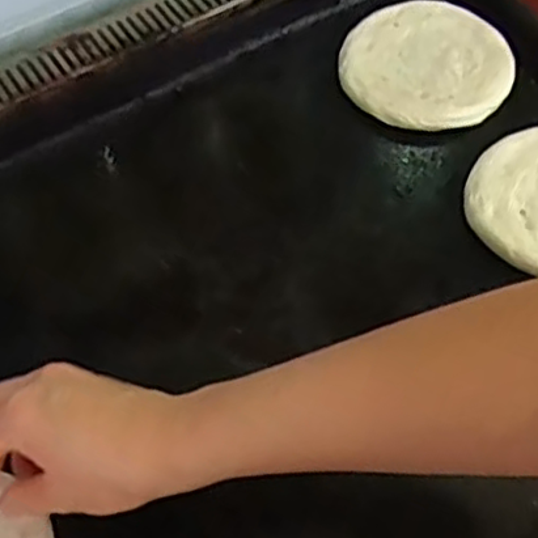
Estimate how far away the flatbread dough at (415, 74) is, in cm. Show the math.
Endpoints: (336, 66), (515, 66)
True size ~ 13.6 cm
Apparent size = 515 - 336 = 179 px
Focal length ~ 820 px
Distance = focal length * true size / apparent size = 820 * 13.6 / 179 = 62.3 cm
